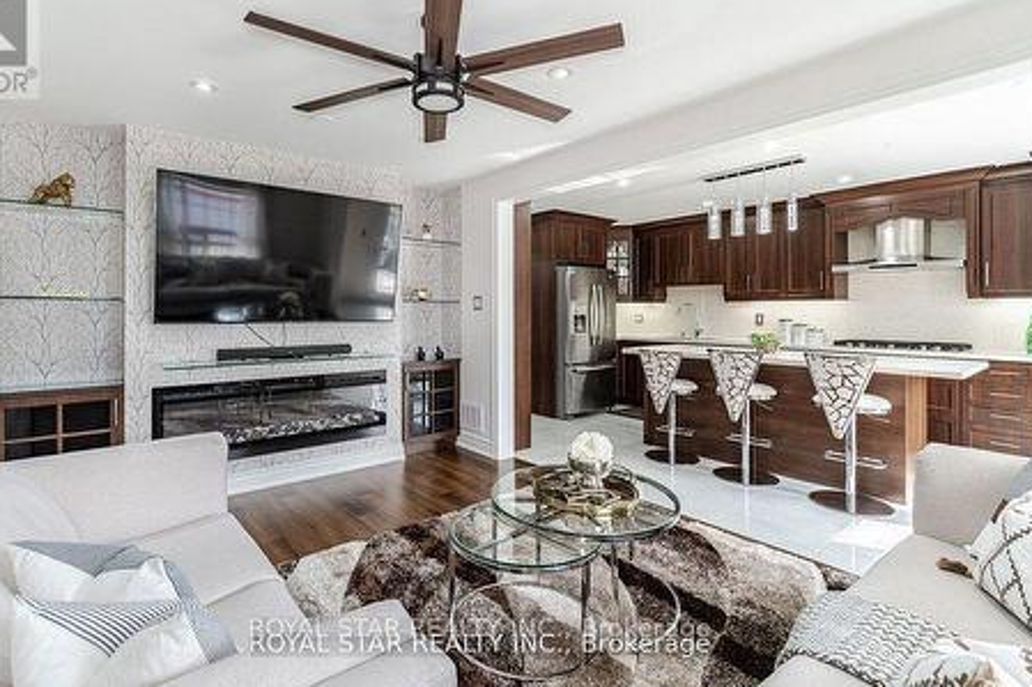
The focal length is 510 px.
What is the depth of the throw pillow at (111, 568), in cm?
103.2
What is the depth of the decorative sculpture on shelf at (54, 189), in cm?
326.8
